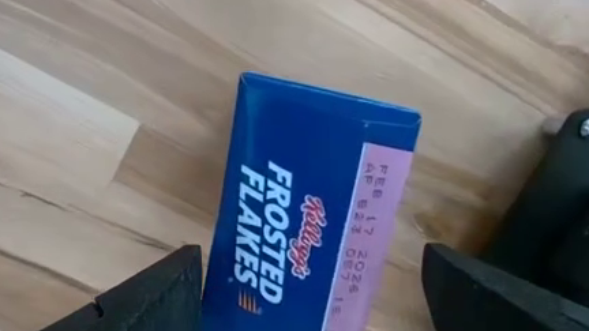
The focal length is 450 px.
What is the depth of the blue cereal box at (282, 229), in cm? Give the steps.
Real size: about 4.1 cm
Edge pixels: (219, 218), (388, 248)
Apparent size = sqrt((388 - 219)^2 + (248 - 218)^2) = 172 px
Depth = focal length * real size / apparent size = 450 * 4.1 / 172 = 10.7 cm
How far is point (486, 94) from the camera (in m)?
0.226
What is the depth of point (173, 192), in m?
0.225
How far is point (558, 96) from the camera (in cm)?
22.9
